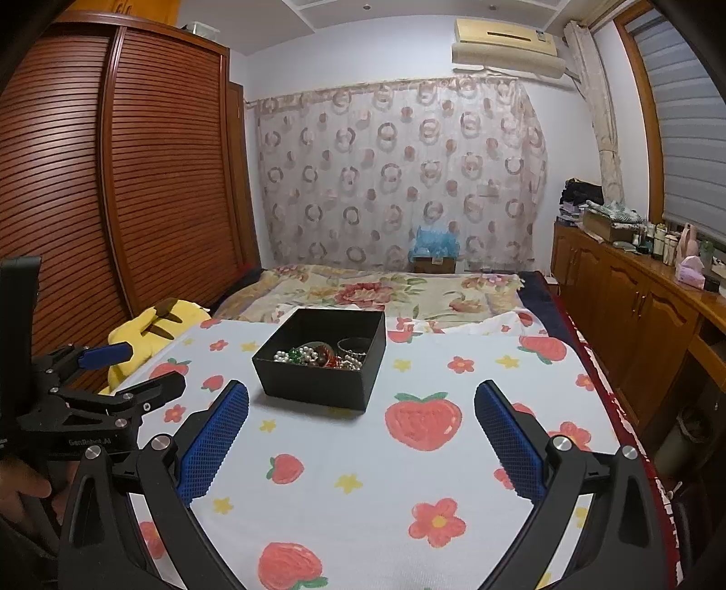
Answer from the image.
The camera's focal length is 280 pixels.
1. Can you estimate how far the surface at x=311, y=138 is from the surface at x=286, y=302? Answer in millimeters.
1503 mm
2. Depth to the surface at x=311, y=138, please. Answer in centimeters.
192.6 cm
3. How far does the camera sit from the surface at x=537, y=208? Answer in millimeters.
1749 mm
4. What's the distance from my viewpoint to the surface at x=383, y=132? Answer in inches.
71.5 in
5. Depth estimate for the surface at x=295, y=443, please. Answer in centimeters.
25.2 cm
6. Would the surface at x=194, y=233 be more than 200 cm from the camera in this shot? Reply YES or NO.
NO
